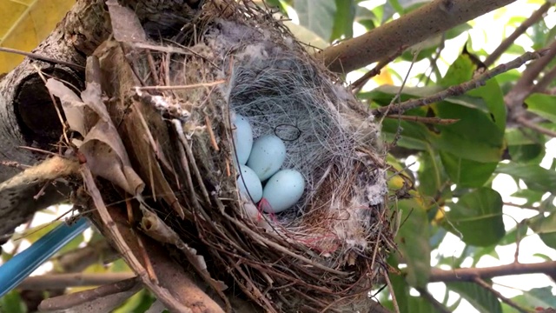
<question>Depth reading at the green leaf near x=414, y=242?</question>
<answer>57.1cm</answer>
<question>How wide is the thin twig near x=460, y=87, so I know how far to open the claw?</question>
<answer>0.5cm</answer>
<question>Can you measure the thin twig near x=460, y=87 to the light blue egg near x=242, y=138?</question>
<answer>13.2cm</answer>
